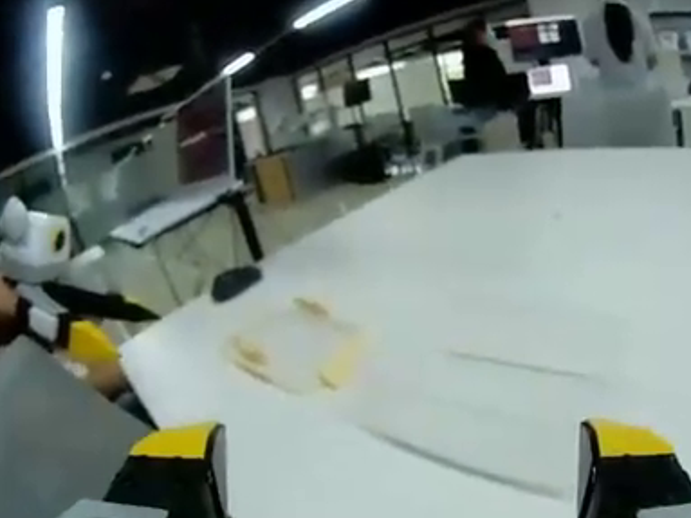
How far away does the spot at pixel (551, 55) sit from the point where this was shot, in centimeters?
261.6cm
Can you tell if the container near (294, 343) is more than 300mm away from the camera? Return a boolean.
true
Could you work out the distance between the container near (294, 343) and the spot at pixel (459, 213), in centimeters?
41.9cm
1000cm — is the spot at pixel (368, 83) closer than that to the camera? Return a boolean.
true
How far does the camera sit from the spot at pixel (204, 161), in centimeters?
84.3cm
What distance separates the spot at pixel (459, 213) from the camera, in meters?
0.693m
